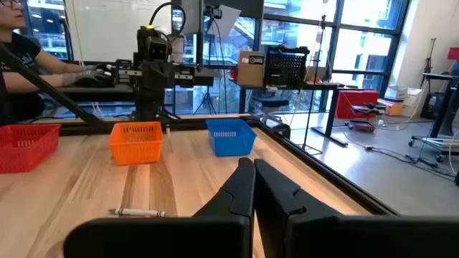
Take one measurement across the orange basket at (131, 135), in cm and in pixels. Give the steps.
Real size ≈ 10.7 cm
Opposite edges: (109, 144), (161, 142)
Apparent size = √((161 − 109)² + (144 − 142)²) = 52 px
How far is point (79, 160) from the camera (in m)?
0.517
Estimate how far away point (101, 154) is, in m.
0.555
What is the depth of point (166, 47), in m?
0.561
